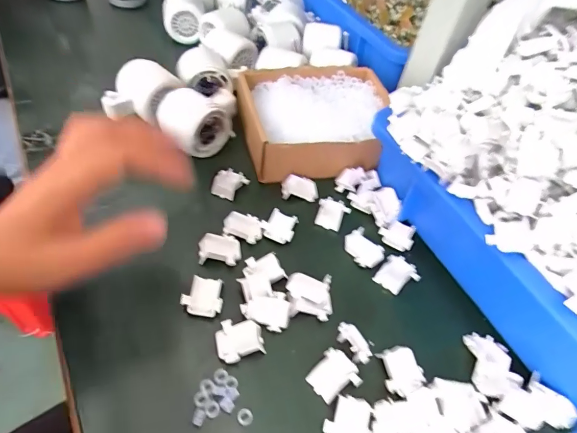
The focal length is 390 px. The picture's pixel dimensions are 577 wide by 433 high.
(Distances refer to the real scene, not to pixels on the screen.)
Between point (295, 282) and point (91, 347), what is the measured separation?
15.9 centimetres

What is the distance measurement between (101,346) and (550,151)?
355 mm

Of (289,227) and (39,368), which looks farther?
(39,368)

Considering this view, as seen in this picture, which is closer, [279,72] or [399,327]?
[399,327]

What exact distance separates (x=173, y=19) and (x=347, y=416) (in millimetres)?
548

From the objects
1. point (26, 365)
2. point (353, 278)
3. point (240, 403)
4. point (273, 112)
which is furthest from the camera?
point (26, 365)

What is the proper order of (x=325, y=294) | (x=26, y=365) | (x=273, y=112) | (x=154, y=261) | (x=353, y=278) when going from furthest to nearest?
(x=26, y=365) → (x=273, y=112) → (x=154, y=261) → (x=353, y=278) → (x=325, y=294)

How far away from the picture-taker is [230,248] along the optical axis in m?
0.338

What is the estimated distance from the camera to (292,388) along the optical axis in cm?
27.4

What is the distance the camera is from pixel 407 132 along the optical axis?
33.2cm

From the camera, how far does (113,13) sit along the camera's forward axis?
0.614 m

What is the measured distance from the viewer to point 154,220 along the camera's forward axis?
235mm

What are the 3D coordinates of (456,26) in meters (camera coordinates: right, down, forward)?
(0.167, -0.189, 0.387)

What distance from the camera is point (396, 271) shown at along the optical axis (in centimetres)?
33.7

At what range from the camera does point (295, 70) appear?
0.463 m

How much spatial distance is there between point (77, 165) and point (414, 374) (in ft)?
0.879

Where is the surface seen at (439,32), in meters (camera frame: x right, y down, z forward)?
(0.158, -0.192, 0.407)

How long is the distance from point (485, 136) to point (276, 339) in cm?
22.1

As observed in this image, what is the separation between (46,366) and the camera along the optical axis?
3.198 ft

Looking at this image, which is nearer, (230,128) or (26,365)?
(230,128)

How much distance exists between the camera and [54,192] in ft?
0.775

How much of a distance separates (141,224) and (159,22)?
46.4 cm

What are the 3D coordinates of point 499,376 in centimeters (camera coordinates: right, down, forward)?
(15.9, 12.1, 29.1)
